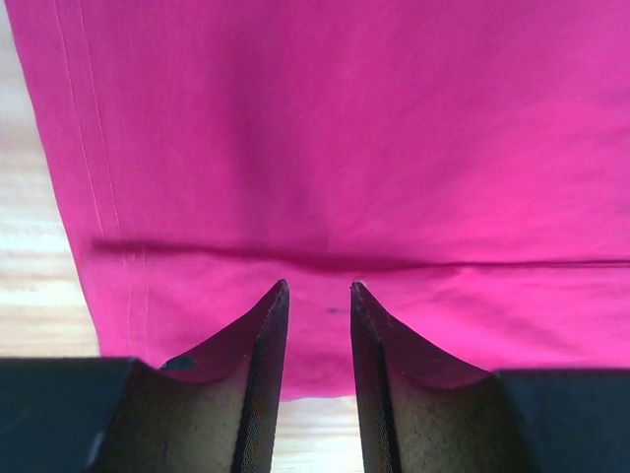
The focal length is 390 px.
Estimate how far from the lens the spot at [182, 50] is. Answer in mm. Around 121 mm.
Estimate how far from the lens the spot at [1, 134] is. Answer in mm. Around 127 mm.
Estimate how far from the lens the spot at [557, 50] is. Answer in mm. Around 136 mm.
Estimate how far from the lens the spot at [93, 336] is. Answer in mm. Around 182 mm.
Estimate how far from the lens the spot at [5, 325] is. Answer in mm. Around 172 mm.
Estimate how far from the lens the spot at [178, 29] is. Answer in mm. Around 117 mm.
